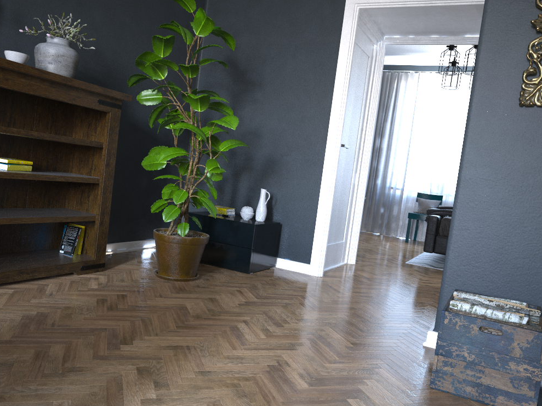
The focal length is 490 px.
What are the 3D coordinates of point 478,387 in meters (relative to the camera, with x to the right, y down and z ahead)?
(0.81, 0.72, 1.88)

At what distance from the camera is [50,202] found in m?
3.23

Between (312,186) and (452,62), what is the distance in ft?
11.4

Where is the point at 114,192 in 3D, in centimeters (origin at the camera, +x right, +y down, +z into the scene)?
(-122, -9, 380)

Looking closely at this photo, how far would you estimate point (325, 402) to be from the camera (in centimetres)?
171

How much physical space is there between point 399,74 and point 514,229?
6368mm

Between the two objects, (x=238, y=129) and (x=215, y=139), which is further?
(x=238, y=129)

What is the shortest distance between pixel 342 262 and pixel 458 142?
417 cm

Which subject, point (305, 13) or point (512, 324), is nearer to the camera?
point (512, 324)

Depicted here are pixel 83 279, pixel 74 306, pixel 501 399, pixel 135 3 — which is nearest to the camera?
pixel 501 399

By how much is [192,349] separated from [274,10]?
3.15 m

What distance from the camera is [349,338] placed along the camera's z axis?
8.09 feet

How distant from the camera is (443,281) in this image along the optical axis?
8.20 feet

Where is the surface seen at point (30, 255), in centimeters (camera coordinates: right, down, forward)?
(-149, 33, 302)

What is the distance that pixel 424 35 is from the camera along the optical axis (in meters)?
4.50

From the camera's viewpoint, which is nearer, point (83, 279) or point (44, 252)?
point (83, 279)

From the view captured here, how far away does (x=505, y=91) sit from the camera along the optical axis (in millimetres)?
2375

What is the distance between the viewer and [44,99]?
121 inches

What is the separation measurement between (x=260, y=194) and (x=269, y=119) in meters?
0.71

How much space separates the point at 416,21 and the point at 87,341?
361 centimetres

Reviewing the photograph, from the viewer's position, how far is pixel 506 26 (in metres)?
2.38

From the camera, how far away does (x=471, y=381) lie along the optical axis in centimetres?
189

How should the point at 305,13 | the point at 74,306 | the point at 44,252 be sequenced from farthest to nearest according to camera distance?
the point at 305,13 → the point at 44,252 → the point at 74,306
